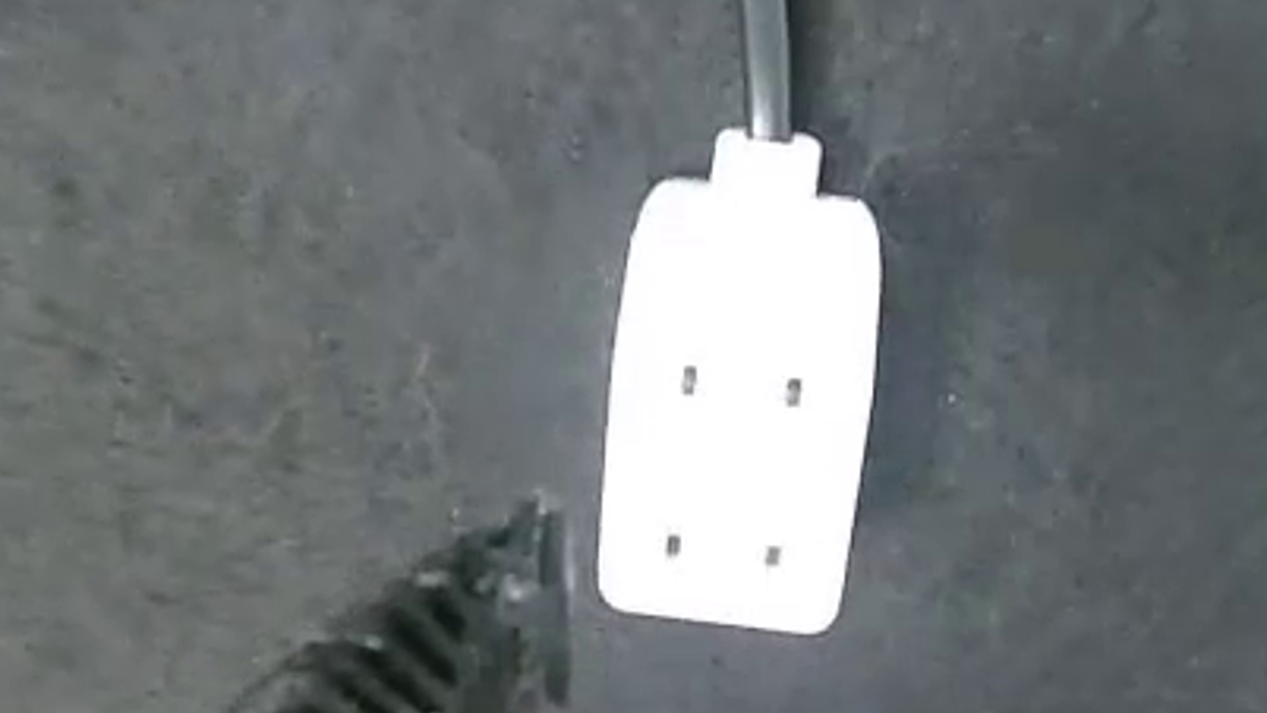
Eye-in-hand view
**Can u tell how long the white plug at x=751, y=282 is
Answer in mm. Digits only.**
60

**Does the white plug at x=751, y=282 stretch wider than 10 mm? Yes or no?**
yes

